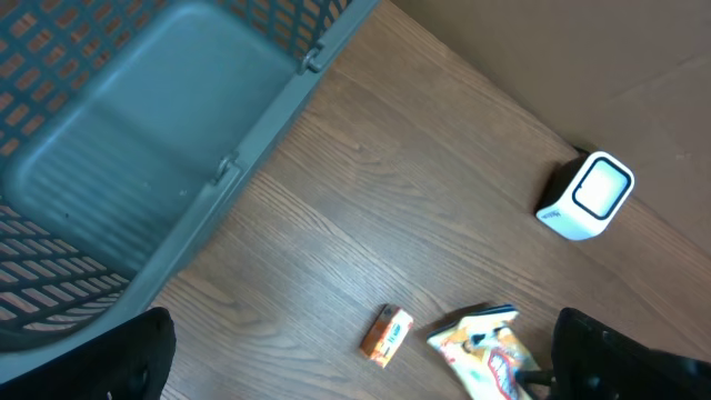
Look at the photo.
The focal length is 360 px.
Q1. How much lateral travel brings the tool tip in line with the package @ column 383, row 339, in cm?
A1. For the fingers to line up with the package @ column 383, row 339, the hand should shift 3.4 centimeters to the right.

Q2. Determine if the end effector, advanced 14 centimeters along its pointing direction, would still be short of the package @ column 383, row 339.
A2. Yes

Q3. How much do I need to move up or down, in my own frame, to center the gripper on the package @ column 383, row 339, in cm?
A3. To line the gripper up with the package @ column 383, row 339 in its own frame, it must move 30.0 centimeters down.

